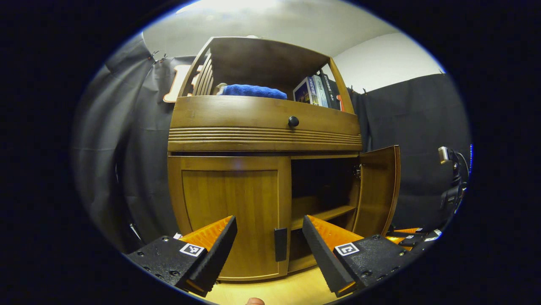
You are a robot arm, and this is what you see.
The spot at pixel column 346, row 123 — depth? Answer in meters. Looks like 0.368 m.
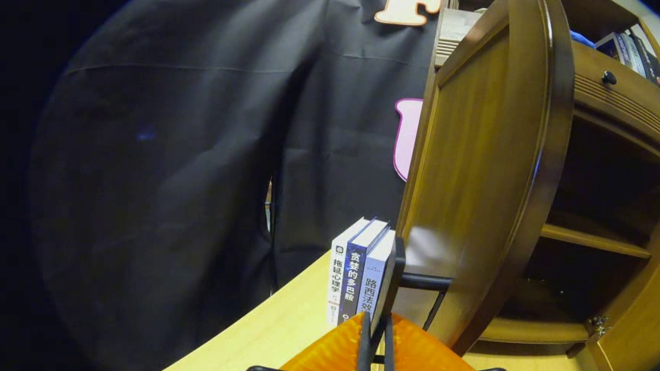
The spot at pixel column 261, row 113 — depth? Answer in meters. Looks like 0.537 m.
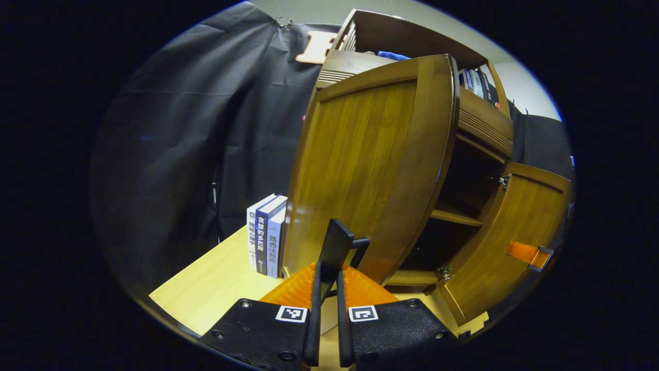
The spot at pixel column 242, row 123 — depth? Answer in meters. Looks like 0.567 m.
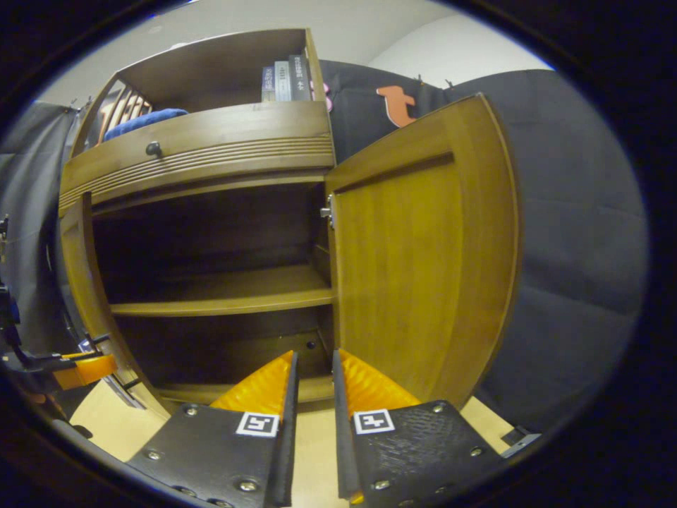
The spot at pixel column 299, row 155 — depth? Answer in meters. Looks like 0.289 m.
